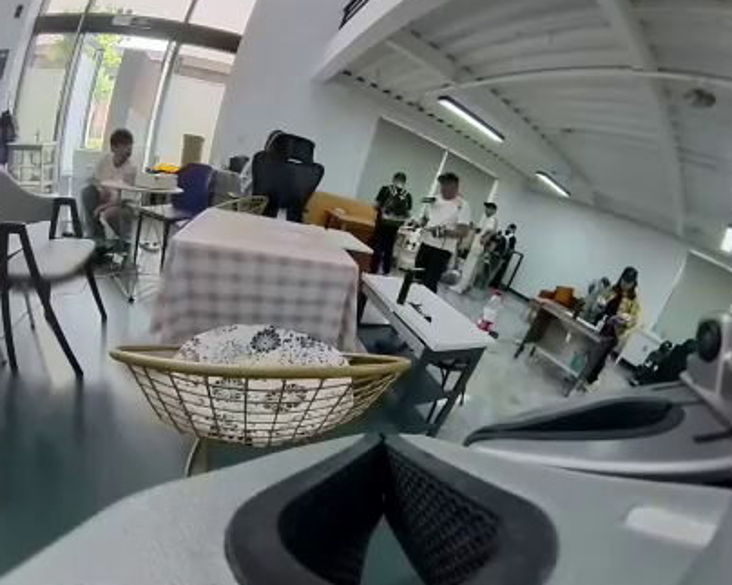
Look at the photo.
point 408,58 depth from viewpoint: 8.9 feet.
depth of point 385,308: 4.3 feet.
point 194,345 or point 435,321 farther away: Point 435,321.
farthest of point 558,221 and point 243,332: Point 558,221.
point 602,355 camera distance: 7.9 feet.
